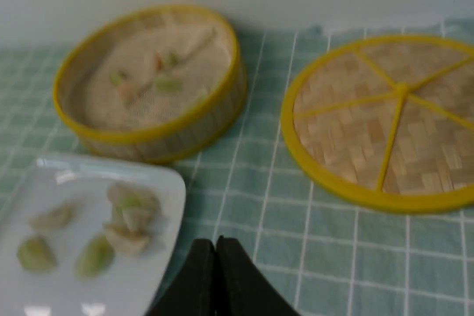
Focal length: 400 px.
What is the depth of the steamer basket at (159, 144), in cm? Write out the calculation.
Actual size ~ 23.9 cm
Edges: (61, 119), (240, 56)
Apparent size = sqrt((240 - 61)**2 + (119 - 56)**2) = 190 px
Distance = focal length * actual size / apparent size = 400 * 23.9 / 190 = 50.3 cm
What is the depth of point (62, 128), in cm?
59.1
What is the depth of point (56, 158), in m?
0.53
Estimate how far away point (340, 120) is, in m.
0.45
